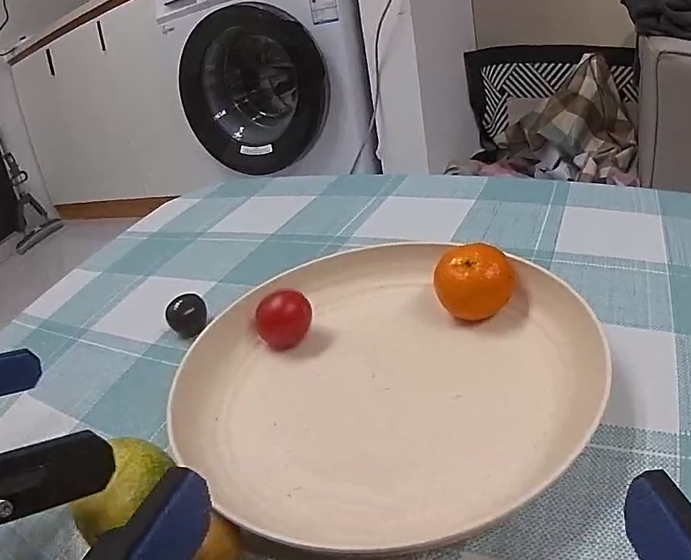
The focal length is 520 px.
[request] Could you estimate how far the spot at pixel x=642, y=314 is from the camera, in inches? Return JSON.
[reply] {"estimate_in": 9.9}
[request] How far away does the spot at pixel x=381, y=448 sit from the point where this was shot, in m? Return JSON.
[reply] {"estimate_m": 0.210}
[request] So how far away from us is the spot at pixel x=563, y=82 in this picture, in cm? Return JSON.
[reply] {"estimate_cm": 143.4}
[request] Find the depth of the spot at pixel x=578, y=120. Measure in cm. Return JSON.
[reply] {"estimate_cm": 133.4}
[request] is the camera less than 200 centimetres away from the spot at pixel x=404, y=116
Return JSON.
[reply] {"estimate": true}
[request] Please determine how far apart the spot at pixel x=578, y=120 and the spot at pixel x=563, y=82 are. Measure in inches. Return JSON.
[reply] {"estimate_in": 7.4}
